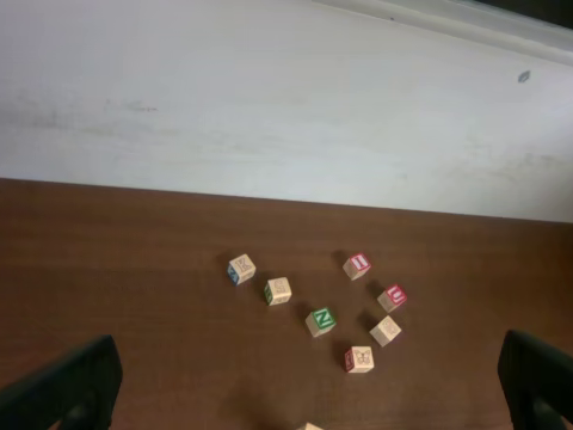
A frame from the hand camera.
Measure the straight-line distance from the surface at x=509, y=386 to the surface at x=398, y=47. Tell me briefly. Answer: About 49.3 centimeters.
Camera-wise, the surface at x=453, y=65 or the surface at x=509, y=386, which is closer? Answer in a sentence. Answer: The surface at x=509, y=386 sits closer.
What's the camera depth reading for the surface at x=42, y=403? Answer in a sentence. Answer: It's about 7.1 centimeters away.
Which lies at a shorter distance from the camera: the surface at x=398, y=47 or the surface at x=554, y=153? Answer in a sentence. Answer: Pretty sure it's the surface at x=398, y=47.
Estimate the real-world distance between the surface at x=525, y=176 and the surface at x=453, y=65. Tell me briefly. Answer: Just about 36.4 centimeters.
